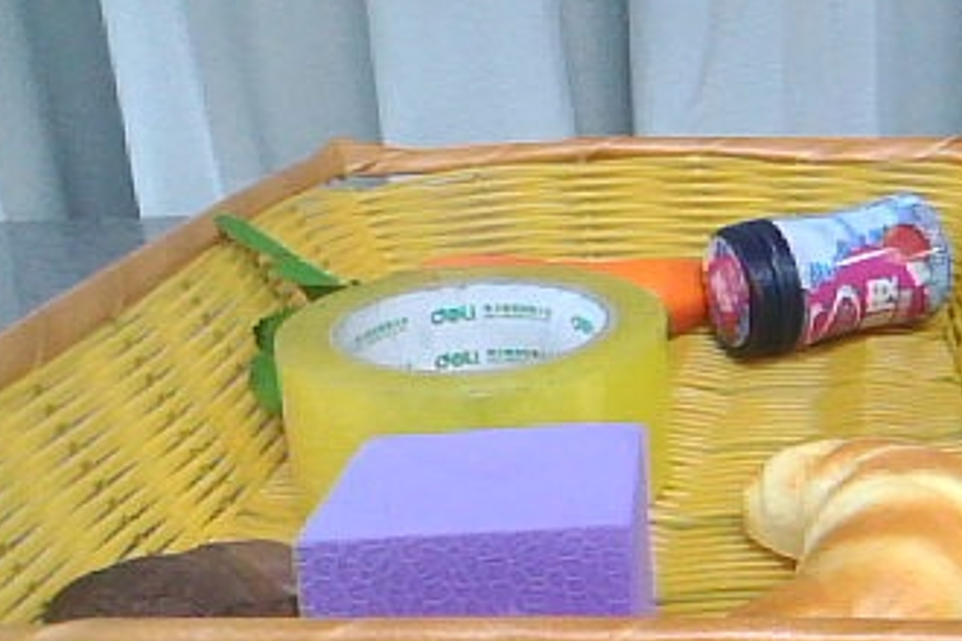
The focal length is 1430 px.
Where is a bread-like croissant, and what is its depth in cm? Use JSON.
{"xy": [893, 528], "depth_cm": 30.4}
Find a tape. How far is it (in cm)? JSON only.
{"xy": [473, 324], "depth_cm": 45.2}
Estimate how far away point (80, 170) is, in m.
0.773
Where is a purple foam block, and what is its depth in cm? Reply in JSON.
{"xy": [479, 522], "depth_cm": 25.4}
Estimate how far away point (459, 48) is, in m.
0.699
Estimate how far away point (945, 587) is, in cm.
29.6
